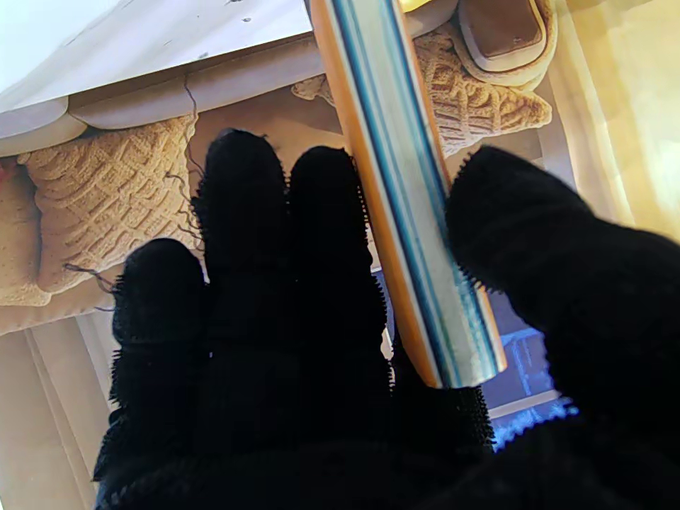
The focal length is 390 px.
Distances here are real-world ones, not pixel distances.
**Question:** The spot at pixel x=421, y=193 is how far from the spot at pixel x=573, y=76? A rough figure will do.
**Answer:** about 54 centimeters

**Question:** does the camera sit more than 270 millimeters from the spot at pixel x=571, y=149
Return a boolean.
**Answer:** true

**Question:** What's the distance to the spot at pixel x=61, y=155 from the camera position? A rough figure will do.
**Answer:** about 51 centimeters

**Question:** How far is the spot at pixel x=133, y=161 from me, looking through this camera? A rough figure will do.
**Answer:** about 51 centimeters

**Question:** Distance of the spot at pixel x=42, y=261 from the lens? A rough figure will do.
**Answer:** about 50 centimeters

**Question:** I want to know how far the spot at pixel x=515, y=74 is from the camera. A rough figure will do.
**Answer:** about 50 centimeters

